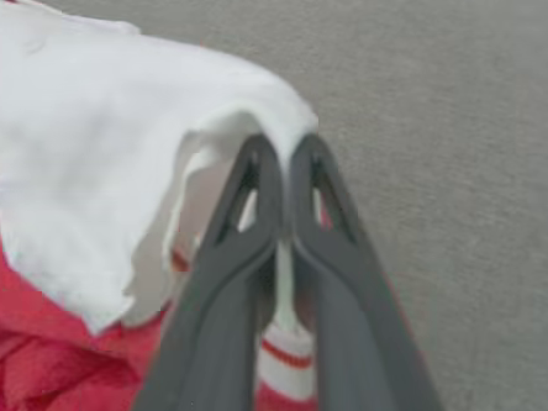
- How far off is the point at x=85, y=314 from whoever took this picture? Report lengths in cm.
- About 15.1 centimeters.
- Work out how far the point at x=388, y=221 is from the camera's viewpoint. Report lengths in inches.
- About 10.9 inches.
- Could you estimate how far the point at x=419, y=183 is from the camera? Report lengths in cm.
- About 28.8 centimeters.
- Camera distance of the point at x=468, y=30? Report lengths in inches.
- About 13.7 inches.
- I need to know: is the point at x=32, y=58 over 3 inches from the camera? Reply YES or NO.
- YES.
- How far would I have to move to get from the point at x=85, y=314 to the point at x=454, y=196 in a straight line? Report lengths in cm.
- About 18.7 centimeters.
